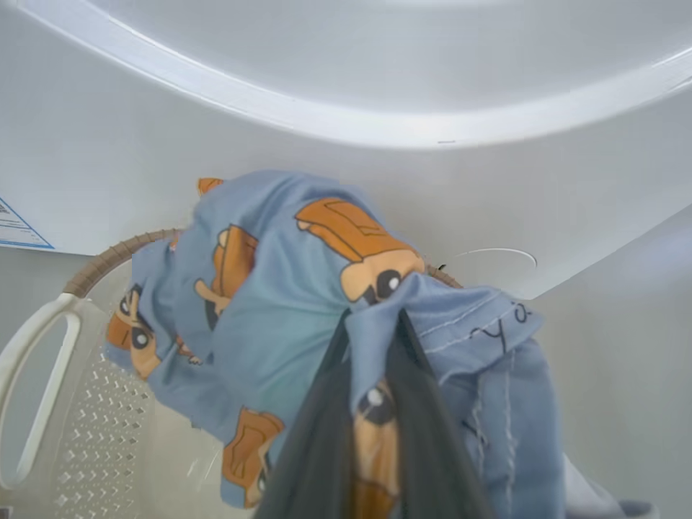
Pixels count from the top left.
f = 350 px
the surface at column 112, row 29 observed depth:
6.5 in
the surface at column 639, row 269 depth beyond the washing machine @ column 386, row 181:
11.0 in
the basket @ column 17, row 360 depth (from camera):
7.4 in
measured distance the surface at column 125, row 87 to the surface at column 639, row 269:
26.7 in
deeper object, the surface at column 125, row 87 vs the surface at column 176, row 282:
the surface at column 125, row 87
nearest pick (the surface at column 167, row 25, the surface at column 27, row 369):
the surface at column 167, row 25
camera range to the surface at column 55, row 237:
12.3 in
